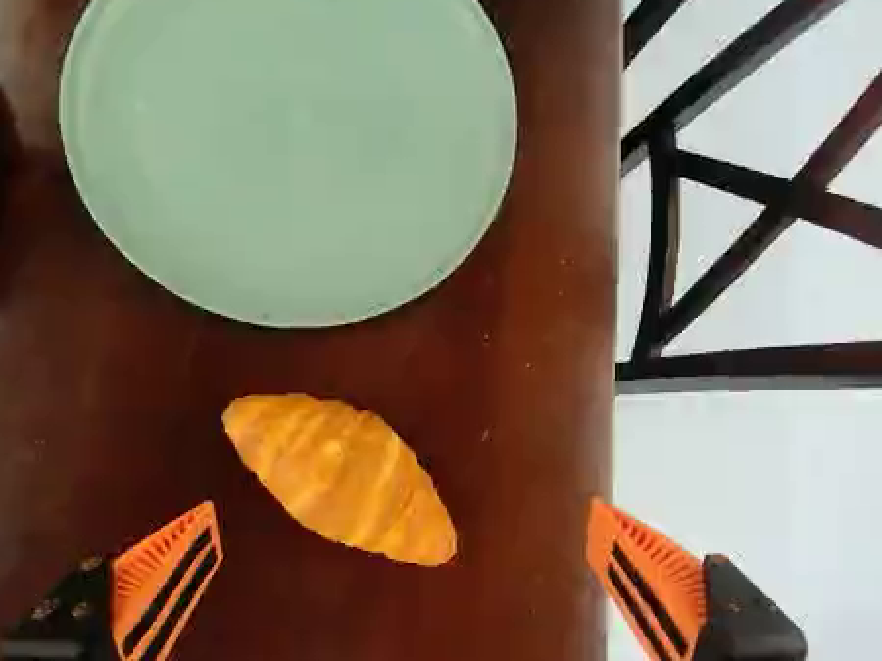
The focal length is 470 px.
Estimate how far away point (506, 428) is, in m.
0.284
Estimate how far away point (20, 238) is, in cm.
26.1
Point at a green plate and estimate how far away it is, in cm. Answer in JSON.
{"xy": [287, 102], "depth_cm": 27.6}
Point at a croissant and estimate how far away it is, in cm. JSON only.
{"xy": [330, 457], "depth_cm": 22.9}
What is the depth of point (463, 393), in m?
0.282
